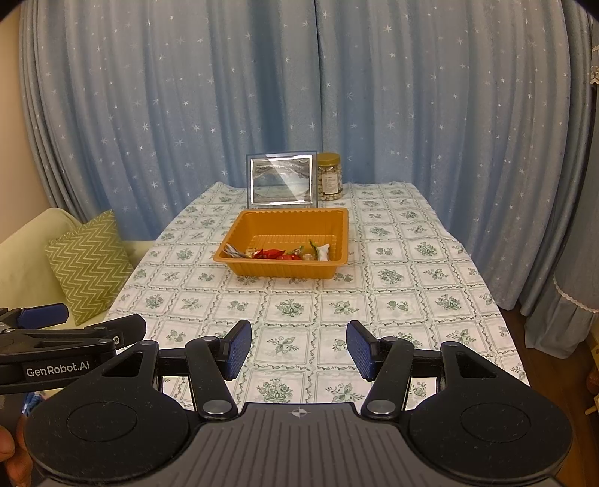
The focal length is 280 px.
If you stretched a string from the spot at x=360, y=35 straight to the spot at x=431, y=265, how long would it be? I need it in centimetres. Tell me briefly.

approx 80.7 cm

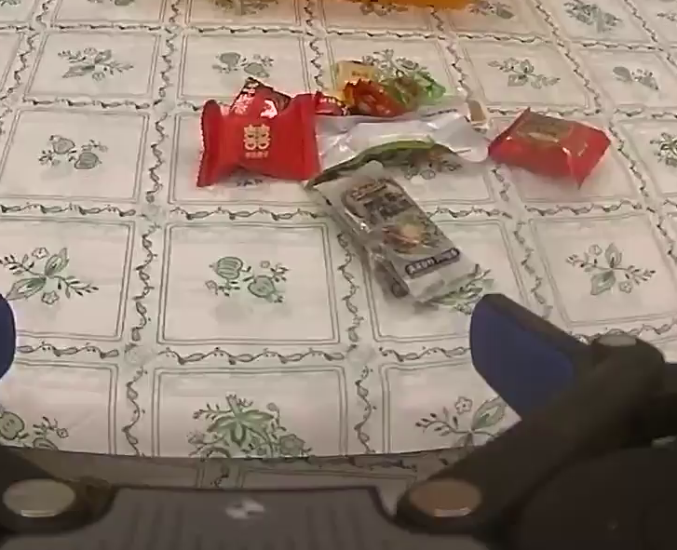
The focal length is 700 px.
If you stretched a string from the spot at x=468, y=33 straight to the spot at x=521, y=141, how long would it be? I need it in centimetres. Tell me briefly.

approx 14.3 cm

